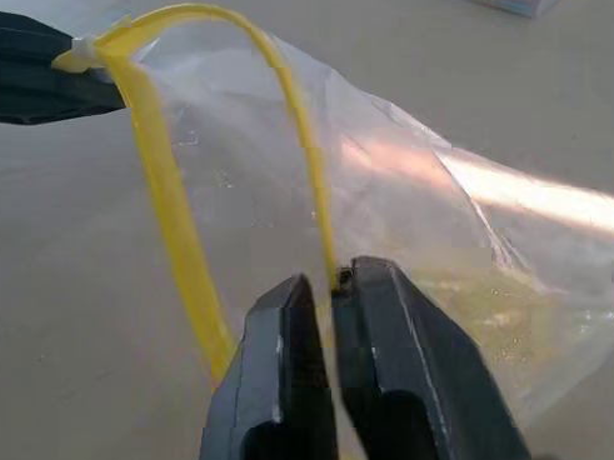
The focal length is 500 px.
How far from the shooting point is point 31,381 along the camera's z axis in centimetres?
17.3

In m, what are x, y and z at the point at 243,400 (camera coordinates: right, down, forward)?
(-0.009, 0.024, 0.067)

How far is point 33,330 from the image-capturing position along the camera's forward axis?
185 mm

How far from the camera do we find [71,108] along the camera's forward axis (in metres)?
0.165

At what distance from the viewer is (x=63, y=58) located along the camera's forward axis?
0.158 m

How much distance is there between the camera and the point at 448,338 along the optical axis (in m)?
0.071

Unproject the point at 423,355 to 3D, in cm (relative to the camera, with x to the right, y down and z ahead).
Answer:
(1.6, 1.7, 6.6)

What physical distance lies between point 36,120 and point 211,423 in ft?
0.468

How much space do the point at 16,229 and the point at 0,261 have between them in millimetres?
18

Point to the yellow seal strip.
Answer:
(168, 229)

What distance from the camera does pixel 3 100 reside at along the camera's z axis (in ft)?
0.515

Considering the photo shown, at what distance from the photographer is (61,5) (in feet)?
1.165

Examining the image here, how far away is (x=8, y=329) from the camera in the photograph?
7.24 inches
